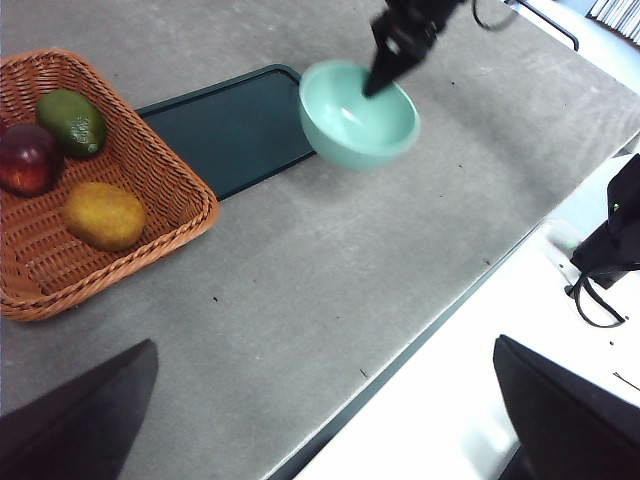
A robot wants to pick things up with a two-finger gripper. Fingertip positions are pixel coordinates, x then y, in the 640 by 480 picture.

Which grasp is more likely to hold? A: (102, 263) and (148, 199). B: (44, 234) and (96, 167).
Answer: A

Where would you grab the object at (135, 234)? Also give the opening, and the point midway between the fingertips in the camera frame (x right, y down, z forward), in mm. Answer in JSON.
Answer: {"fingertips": [[68, 250], [139, 195]], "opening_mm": 85, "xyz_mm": [-208, -18, 427]}

